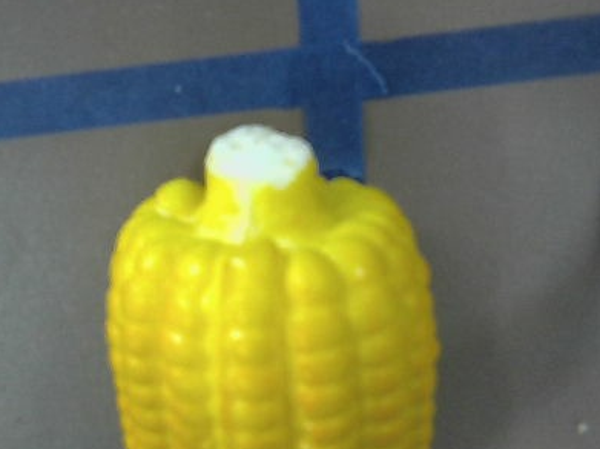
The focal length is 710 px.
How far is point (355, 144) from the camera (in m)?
0.126
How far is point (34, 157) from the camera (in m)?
0.127
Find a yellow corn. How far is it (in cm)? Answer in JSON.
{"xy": [273, 347], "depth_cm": 9.4}
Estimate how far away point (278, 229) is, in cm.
9.9
